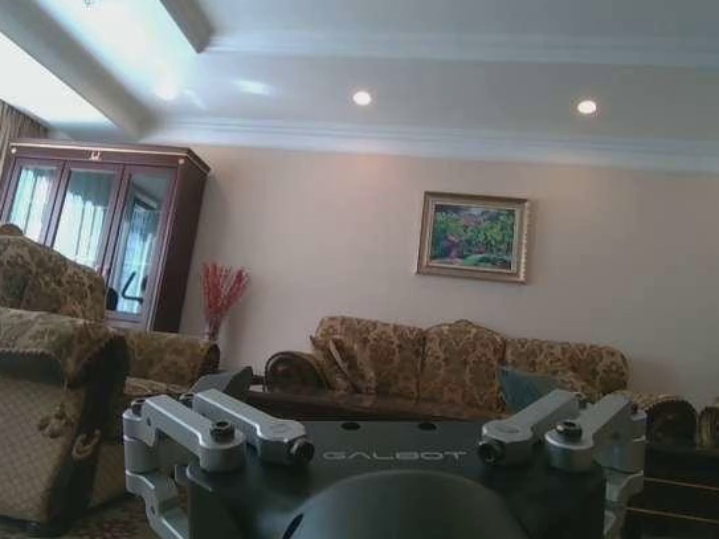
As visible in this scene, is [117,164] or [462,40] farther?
[117,164]

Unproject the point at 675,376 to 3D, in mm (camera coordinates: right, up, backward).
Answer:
(2113, -717, -3486)

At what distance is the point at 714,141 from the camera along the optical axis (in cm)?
370.3

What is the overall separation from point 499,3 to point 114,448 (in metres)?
2.775

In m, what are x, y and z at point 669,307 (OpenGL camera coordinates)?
(2.130, -0.264, -3.581)

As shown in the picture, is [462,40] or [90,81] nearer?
[462,40]

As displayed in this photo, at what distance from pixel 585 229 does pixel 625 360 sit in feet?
3.244

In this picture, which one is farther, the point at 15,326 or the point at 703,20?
the point at 703,20

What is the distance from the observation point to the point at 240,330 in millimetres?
3944

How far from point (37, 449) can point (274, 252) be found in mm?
2564

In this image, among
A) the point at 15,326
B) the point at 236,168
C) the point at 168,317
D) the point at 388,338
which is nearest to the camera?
the point at 15,326

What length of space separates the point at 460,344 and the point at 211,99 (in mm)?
2624

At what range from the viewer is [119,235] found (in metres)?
3.803

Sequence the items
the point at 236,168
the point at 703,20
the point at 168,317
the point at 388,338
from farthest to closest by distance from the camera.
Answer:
1. the point at 236,168
2. the point at 168,317
3. the point at 388,338
4. the point at 703,20

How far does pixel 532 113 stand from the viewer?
363.5 centimetres

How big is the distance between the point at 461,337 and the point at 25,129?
12.904ft

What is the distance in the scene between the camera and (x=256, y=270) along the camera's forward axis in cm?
402.4

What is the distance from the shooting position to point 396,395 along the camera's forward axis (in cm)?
328.5

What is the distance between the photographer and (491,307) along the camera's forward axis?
3.742 metres

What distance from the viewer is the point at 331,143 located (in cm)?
416.2

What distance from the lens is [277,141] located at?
166.61 inches

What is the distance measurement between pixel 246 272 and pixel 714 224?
134.51 inches

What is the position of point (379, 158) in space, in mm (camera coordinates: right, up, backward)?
(155, 881, -4086)
